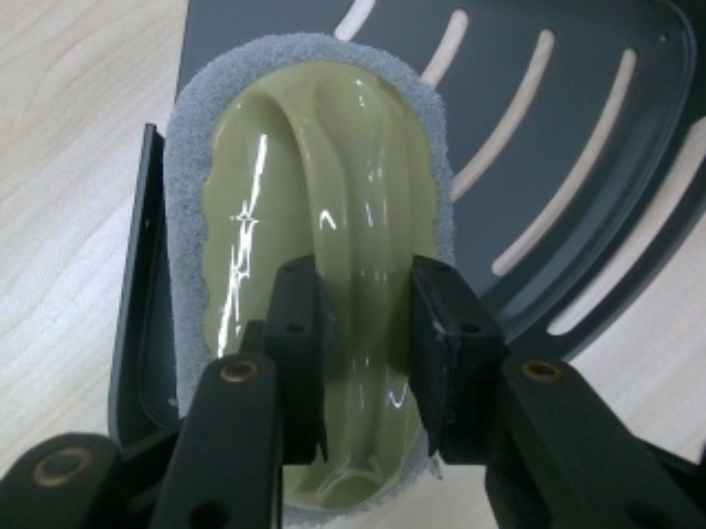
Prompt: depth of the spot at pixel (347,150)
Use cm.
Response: Roughly 10.0cm from the viewpoint.

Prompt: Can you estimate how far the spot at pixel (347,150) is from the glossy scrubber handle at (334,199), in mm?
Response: Close to 12mm.

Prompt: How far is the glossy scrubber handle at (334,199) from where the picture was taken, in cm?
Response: It's 9.6cm away.

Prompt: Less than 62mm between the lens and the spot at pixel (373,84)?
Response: no

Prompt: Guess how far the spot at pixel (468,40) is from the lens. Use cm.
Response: Around 20.7cm.

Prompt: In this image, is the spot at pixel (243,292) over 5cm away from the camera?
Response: yes

